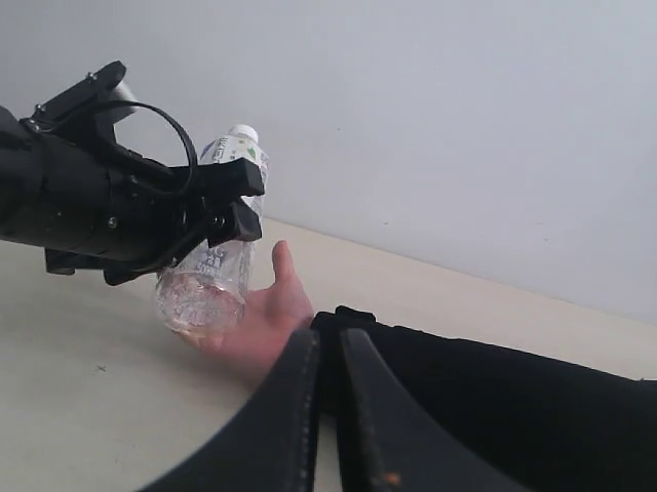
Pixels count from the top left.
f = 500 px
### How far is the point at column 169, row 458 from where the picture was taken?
39.2 cm

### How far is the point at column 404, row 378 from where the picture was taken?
33.3 cm

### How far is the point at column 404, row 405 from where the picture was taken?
8.3 cm

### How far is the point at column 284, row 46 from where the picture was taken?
65.4 cm

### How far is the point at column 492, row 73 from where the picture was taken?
59.5 cm

